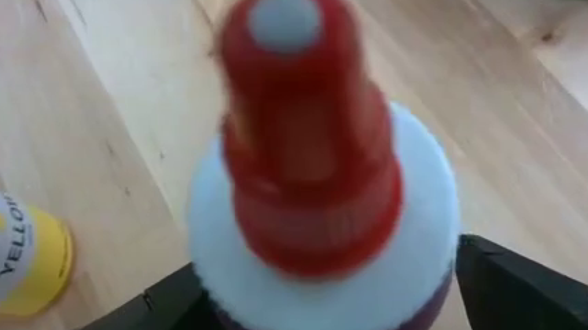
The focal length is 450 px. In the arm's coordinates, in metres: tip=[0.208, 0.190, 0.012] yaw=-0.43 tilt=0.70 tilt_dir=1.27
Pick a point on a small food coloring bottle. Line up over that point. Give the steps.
Small food coloring bottle: pixel (316, 186)
Spot straight below the gripper: (364, 257)
Error right in the picture ≈ -0.005 m
Error up in the picture ≈ -0.001 m
Picture right, in the arm's axes = (cos(yaw), sin(yaw)) = (cos(-0.43), sin(-0.43)) = (0.909, -0.417)
Picture up, in the arm's axes = (-sin(yaw), cos(yaw)) = (0.417, 0.909)
Move = error right · picture right + error up · picture up = -0.005 · (0.909, -0.417) + (-0.001) · (0.417, 0.909) = (-0.005, 0.001) m
Target = tip + move = (0.208, 0.190) + (-0.005, 0.001) = (0.203, 0.191) m
Distance to move = √((-0.005)² + 0.001²) = 0.005 m
Already lined up (within 0.02 m)? 0.005 < 0.02, so yes
